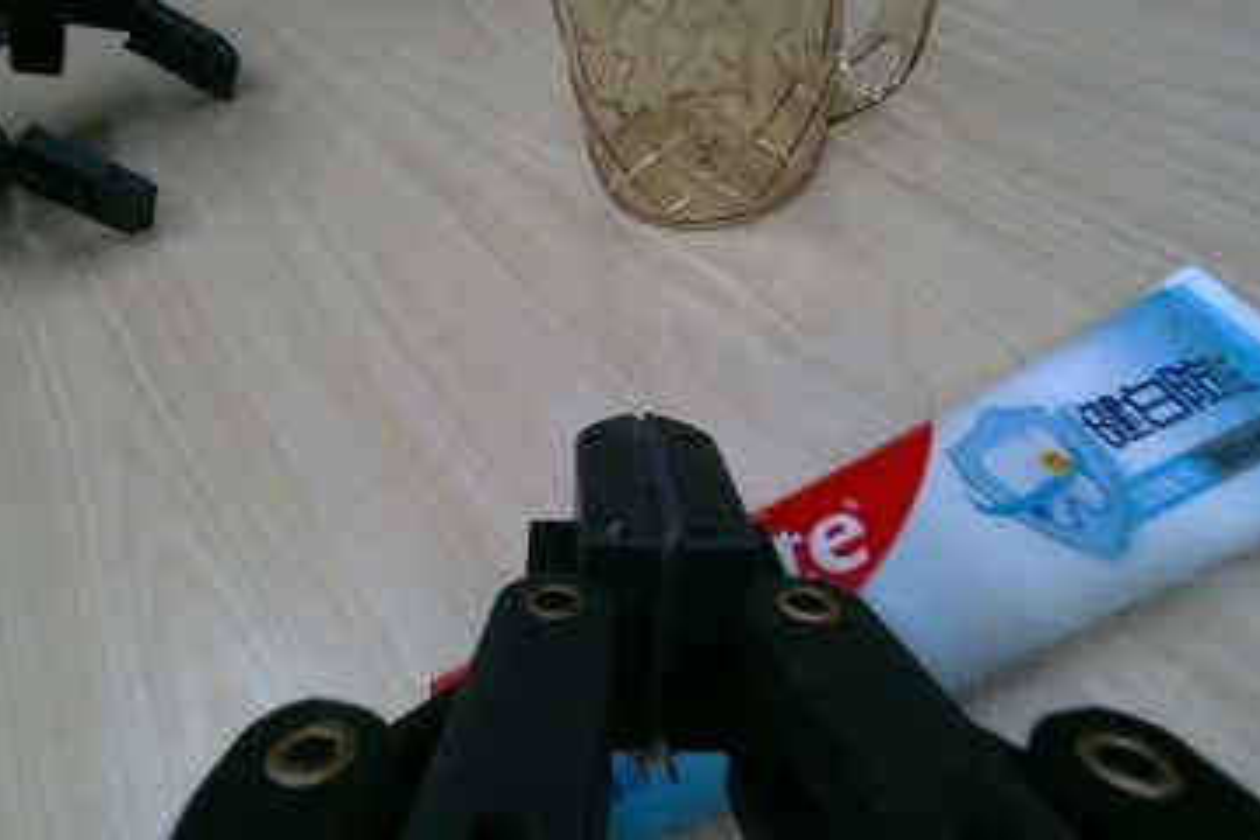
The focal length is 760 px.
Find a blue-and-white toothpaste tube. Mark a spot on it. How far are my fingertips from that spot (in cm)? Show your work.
Where the fingertips would meet: pixel (622, 464), depth ~ 11.2 cm
Blue-and-white toothpaste tube: pixel (1097, 481), depth ~ 13.4 cm
Forward = object depth - fingertip depth = 13.4 - 11.2 = 2.2 cm
Right of the fingertips ~ 8.6 cm
Down from the fingertips ~ 0.4 cm
Distance = sqrt(forward**2 + right**2 + down**2) = sqrt(2.2**2 + 8.6**2 + 0.4**2) = 8.9 cm
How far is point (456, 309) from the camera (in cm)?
22.1
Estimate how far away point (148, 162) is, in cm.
30.4
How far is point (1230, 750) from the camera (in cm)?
12.6
